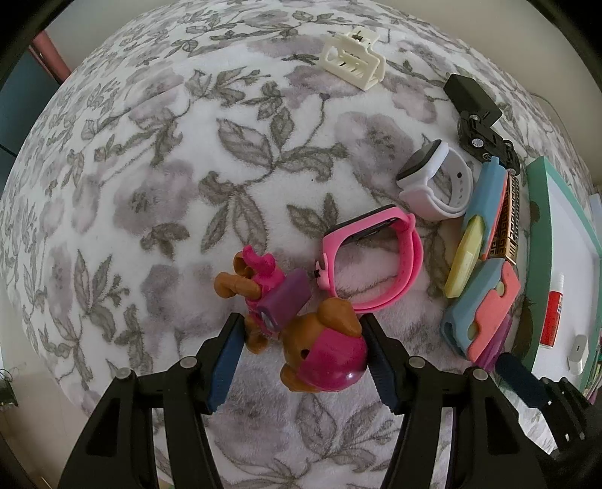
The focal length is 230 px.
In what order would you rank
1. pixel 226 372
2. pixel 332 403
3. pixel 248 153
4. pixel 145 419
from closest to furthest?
pixel 145 419, pixel 226 372, pixel 332 403, pixel 248 153

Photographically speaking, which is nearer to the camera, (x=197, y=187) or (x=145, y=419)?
(x=145, y=419)

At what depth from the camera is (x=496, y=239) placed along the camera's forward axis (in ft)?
0.425

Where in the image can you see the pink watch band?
(376, 263)

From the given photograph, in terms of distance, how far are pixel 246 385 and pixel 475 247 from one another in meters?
0.157

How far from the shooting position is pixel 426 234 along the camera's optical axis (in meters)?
0.134

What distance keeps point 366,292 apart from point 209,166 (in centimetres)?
12.8

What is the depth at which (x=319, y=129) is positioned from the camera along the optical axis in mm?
143

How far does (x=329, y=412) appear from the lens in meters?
0.117

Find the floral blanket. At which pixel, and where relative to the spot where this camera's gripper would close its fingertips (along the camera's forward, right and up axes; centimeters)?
[158,181], offset (0.5, -10.1, 9.0)

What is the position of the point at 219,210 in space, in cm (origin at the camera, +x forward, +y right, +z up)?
(13.3, -4.9, 2.9)

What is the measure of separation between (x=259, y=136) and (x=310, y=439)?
0.204 m

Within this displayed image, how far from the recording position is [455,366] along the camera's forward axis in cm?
12.2

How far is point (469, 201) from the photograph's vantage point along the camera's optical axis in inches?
4.64

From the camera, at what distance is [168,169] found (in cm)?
13.7

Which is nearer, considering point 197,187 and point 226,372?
point 226,372

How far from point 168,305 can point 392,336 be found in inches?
5.43

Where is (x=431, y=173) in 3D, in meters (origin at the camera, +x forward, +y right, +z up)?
(0.109, 0.074, 0.048)

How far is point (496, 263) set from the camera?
0.372 ft
